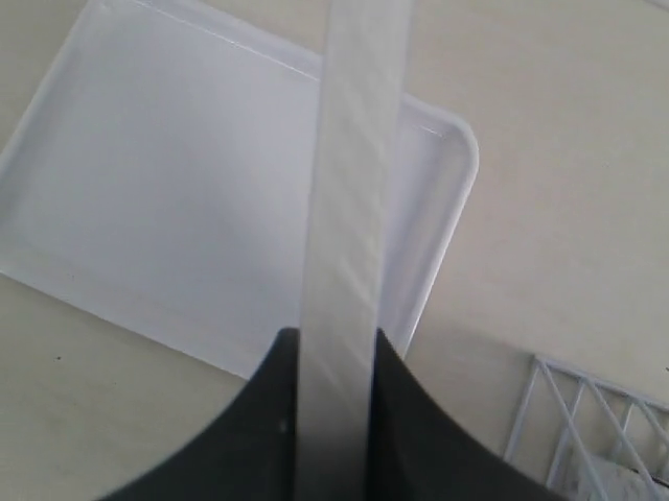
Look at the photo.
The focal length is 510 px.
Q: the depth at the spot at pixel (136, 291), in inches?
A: That's 11.8 inches.
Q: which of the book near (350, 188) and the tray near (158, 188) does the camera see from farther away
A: The tray is the farther one.
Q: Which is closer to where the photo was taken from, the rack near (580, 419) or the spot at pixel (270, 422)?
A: It looks like the spot at pixel (270, 422) is nearer.
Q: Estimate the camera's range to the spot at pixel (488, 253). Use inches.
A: The spot at pixel (488, 253) sits about 12.6 inches away.
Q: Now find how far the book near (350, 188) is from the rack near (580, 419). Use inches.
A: About 11.8 inches.
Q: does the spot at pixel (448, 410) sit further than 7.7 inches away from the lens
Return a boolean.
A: True
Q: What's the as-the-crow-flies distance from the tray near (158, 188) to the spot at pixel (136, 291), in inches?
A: Around 2.5 inches, point to point.
